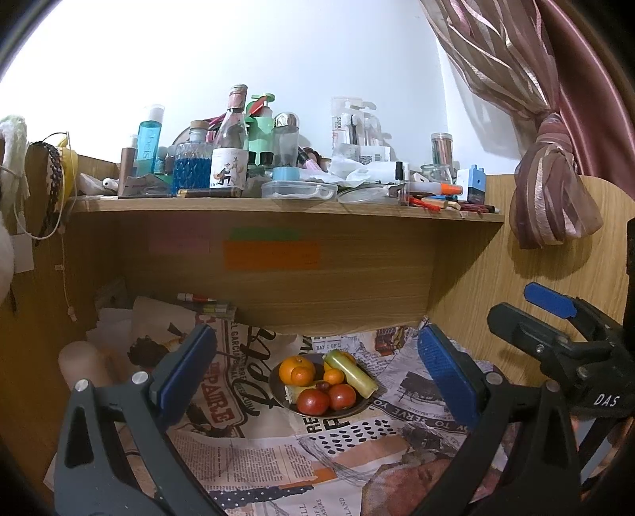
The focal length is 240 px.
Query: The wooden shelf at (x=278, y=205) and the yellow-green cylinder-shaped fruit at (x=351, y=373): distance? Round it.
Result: 12 inches
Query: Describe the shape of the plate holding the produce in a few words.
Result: round and shallow
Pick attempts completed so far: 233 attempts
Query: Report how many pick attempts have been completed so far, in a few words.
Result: 233 attempts
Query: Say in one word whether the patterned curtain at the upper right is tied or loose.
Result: Tied
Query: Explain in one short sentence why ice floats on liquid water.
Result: Ice floats because it is less dense than liquid water.
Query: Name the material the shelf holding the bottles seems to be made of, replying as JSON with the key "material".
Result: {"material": "wood"}
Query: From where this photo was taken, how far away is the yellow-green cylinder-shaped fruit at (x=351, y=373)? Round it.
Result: 15 inches
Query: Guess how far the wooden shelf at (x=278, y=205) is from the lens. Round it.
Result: 11 inches
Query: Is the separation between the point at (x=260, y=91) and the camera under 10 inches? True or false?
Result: False
